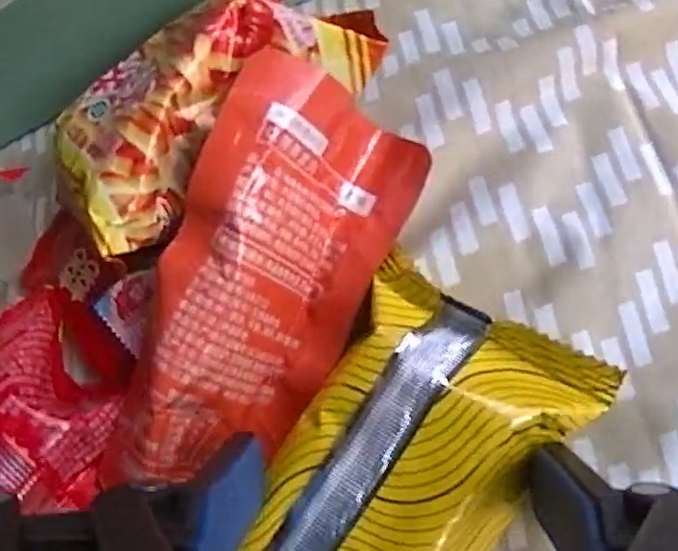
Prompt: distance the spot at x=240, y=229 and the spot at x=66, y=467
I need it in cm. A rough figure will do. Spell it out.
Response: seven centimetres

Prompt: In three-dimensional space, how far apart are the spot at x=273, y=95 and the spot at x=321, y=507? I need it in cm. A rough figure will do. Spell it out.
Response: ten centimetres

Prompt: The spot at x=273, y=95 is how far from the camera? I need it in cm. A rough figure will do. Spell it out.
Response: seventeen centimetres

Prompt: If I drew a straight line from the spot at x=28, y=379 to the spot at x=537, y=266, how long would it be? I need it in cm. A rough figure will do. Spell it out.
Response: fourteen centimetres

